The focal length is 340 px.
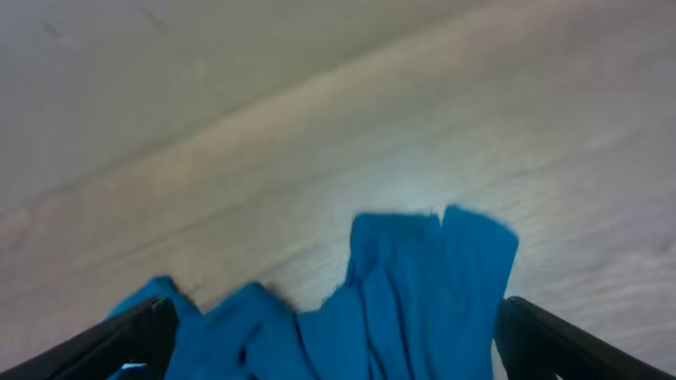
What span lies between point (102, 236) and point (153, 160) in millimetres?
144

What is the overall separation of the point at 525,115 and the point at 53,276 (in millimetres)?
733

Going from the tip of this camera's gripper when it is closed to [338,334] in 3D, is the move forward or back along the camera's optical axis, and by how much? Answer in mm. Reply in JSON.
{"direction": "forward", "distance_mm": 276}

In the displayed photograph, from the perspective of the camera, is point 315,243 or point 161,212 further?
point 161,212

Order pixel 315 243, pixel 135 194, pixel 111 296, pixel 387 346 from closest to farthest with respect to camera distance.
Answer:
pixel 387 346, pixel 315 243, pixel 111 296, pixel 135 194

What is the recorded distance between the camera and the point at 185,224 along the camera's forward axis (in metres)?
0.504

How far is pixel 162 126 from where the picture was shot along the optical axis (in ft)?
1.783

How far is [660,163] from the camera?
0.351 meters

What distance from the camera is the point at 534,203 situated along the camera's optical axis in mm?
374

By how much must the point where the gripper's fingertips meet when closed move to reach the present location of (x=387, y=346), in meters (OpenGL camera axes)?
(0.054, -0.130, -0.260)

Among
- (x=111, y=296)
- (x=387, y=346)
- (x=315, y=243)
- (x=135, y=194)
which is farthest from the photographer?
(x=135, y=194)

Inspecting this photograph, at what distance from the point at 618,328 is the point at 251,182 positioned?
446mm

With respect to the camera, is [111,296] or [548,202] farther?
[111,296]

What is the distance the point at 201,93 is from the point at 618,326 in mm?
571

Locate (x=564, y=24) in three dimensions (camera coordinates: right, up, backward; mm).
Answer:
(295, 210, -436)

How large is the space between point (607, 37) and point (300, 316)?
50.0 cm

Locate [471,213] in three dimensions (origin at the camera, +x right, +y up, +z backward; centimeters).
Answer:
(15.5, -2.9, -38.8)

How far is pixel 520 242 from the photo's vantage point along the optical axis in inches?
14.37

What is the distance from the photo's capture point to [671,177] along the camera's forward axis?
1.130ft

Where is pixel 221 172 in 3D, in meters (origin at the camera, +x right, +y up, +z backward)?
(-0.172, 0.024, -0.517)

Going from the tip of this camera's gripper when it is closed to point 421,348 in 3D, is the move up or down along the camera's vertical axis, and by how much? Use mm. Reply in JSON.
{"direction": "down", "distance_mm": 127}

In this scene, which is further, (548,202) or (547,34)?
(547,34)

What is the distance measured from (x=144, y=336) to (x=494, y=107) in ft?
1.459

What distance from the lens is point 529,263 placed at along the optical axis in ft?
1.168

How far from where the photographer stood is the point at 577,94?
0.401 metres

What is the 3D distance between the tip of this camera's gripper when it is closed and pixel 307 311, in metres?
0.331

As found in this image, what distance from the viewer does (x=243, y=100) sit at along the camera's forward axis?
1.780 ft
